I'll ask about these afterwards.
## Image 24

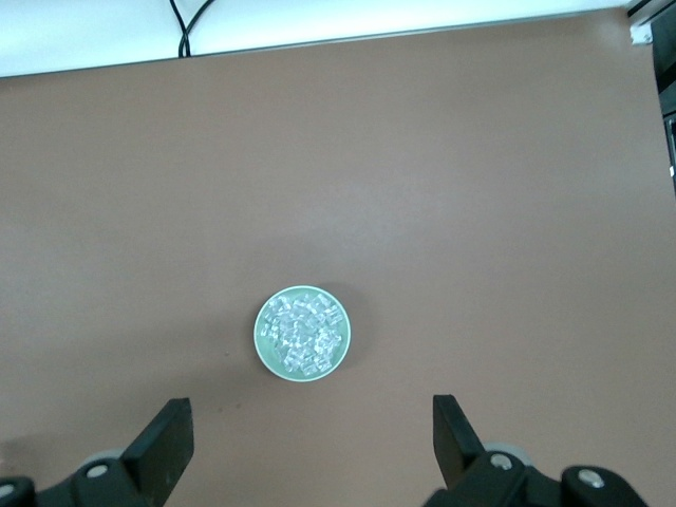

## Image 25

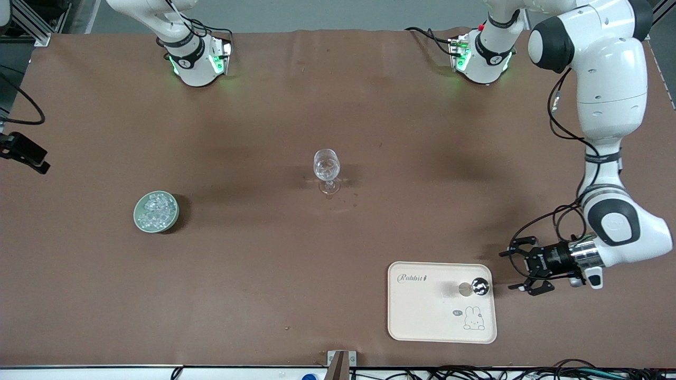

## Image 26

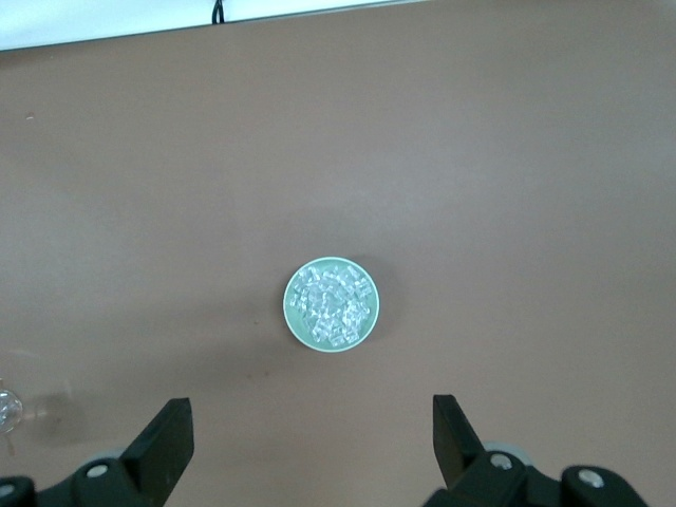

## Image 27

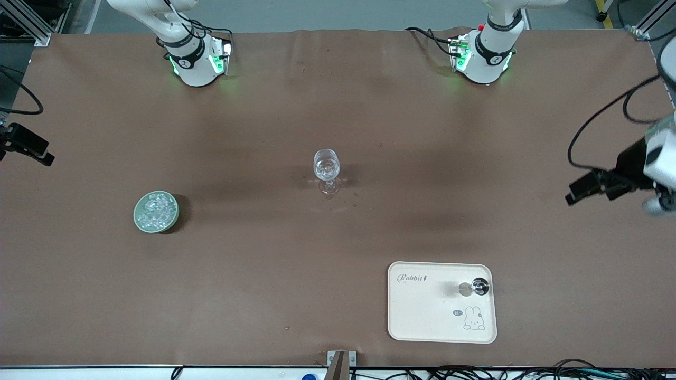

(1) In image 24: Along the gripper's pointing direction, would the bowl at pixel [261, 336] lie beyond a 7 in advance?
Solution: yes
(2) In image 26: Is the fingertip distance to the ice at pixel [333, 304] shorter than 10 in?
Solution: no
